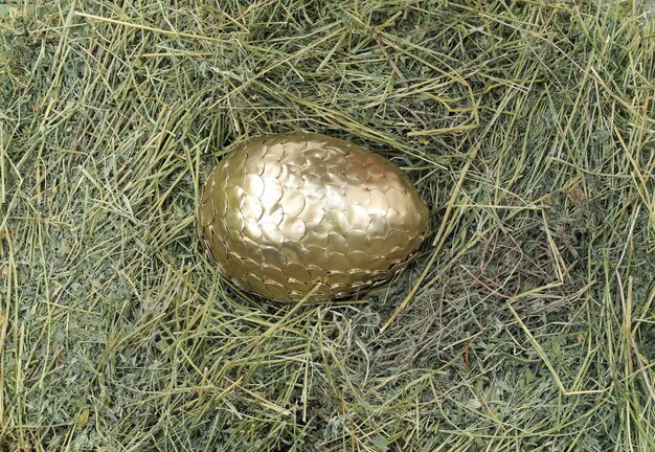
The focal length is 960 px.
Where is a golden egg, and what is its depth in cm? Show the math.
Pixel: (309, 217)
Opposite edges: (198, 210), (426, 223)
Size in the image = sqrt((426 - 198)^2 + (223 - 210)^2) = 228 px
Actual size: about 17.0 cm
Depth = focal length * actual size / size in the image = 960 * 17.0 / 228 = 71.6 cm
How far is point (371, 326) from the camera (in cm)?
73.9
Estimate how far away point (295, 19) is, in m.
0.761
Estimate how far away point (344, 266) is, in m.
0.713
